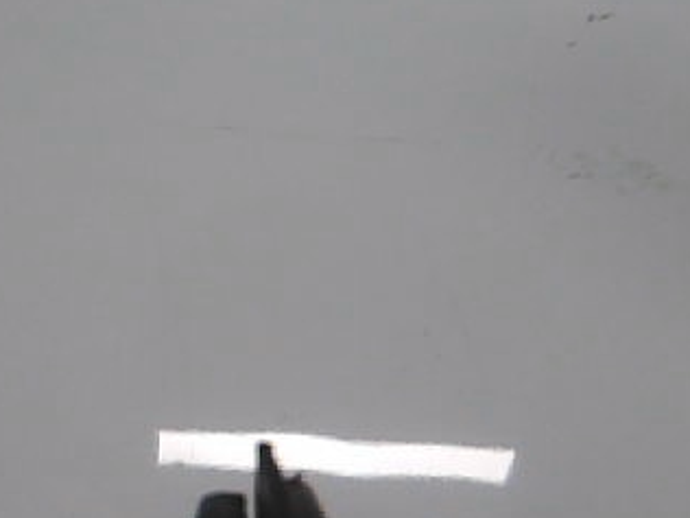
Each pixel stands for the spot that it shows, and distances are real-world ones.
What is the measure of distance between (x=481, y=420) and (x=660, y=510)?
6.2 cm

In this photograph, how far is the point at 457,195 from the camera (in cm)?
37.3

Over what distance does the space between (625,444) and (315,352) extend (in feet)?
0.341

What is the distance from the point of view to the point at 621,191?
0.379m

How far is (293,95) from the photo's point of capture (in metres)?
0.377

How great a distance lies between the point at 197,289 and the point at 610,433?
0.467 ft

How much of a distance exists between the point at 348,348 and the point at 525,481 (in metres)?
0.070

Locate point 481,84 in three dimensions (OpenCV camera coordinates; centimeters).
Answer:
(4.7, -6.1, 38.4)

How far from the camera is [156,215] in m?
0.362

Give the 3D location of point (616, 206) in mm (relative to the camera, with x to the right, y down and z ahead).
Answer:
(92, -18, 378)

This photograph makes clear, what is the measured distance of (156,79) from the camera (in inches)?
14.69

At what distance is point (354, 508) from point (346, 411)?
3.1 cm

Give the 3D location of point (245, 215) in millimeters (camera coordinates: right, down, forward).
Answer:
(-34, -15, 365)

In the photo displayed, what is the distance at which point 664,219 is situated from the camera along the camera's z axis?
0.378 metres

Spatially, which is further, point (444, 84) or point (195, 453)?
point (444, 84)

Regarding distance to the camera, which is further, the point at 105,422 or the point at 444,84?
the point at 444,84

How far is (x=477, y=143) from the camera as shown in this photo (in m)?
0.379

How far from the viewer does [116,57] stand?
1.227 ft

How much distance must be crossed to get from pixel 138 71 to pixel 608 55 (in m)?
0.165

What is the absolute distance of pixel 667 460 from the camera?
0.358 meters
